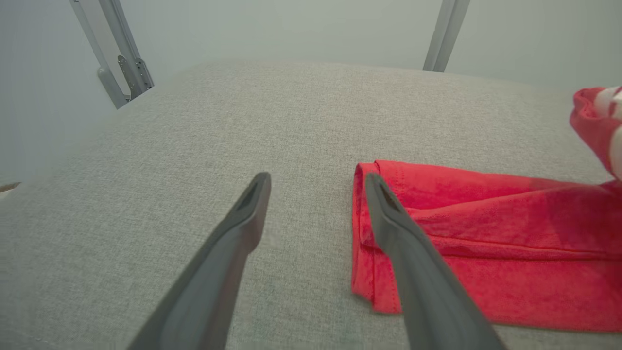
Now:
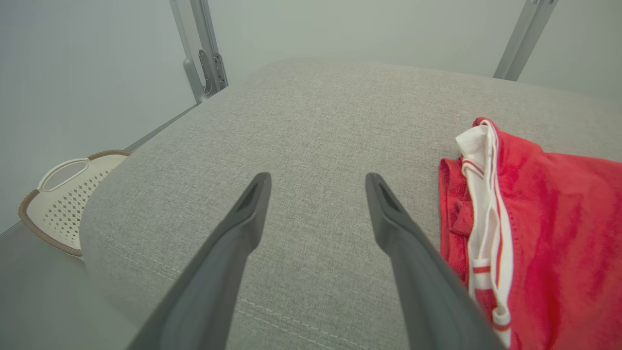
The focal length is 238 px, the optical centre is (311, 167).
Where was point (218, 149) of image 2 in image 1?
[103, 181]
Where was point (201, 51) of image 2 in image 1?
[120, 57]
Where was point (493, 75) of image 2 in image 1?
[423, 67]
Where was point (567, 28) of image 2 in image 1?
[484, 17]
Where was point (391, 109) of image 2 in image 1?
[310, 113]
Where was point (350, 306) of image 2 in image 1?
out of view
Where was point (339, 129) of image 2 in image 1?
[251, 141]
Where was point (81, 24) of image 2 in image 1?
out of view
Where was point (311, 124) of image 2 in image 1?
[219, 138]
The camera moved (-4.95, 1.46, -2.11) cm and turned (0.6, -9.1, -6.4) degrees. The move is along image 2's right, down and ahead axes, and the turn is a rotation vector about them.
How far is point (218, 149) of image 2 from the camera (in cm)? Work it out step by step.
In image 1: (103, 181)
Lens distortion: too large to triangulate
Depth by eye ~ 24.4 cm
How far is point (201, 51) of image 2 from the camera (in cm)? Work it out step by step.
In image 1: (120, 57)
Lens distortion: too large to triangulate
Depth by eye ~ 79.1 cm
